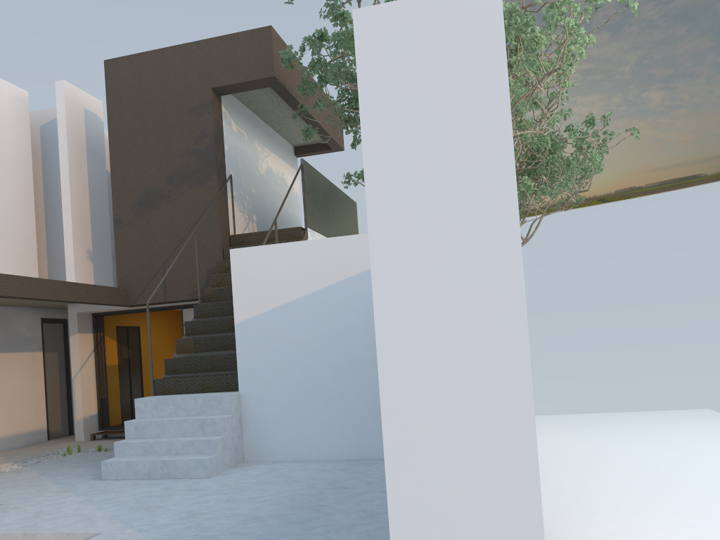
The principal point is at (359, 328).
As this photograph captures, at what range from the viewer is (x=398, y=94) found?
2.03 metres

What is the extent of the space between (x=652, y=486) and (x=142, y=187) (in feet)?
26.3

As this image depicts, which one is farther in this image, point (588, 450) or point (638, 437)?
point (638, 437)

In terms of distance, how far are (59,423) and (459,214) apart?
406 inches

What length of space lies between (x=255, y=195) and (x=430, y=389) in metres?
8.86

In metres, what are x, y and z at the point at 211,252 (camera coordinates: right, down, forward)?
(-2.14, -1.11, 8.96)

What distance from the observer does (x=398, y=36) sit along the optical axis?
204 centimetres

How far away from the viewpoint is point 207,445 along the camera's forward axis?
6.00 metres

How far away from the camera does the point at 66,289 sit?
8.05 meters

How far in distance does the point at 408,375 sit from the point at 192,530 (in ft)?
8.72

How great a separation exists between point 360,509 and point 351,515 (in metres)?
0.16

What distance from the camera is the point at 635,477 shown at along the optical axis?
7.78m

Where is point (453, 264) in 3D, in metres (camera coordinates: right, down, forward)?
(0.30, -0.20, 1.98)

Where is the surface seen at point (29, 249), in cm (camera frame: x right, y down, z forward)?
(-538, -129, 1010)

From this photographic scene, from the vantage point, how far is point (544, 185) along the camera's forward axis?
1318 centimetres

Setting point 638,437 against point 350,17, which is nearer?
point 350,17

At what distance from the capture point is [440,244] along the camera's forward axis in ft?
6.54

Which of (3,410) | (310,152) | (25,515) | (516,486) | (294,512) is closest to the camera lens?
(516,486)

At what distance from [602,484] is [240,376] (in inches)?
179

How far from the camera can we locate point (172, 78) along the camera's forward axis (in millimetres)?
9154

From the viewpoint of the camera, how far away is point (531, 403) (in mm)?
1920

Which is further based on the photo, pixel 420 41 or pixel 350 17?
pixel 350 17

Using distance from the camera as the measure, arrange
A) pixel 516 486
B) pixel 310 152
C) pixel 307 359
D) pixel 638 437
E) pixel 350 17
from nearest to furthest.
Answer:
pixel 516 486
pixel 307 359
pixel 350 17
pixel 638 437
pixel 310 152
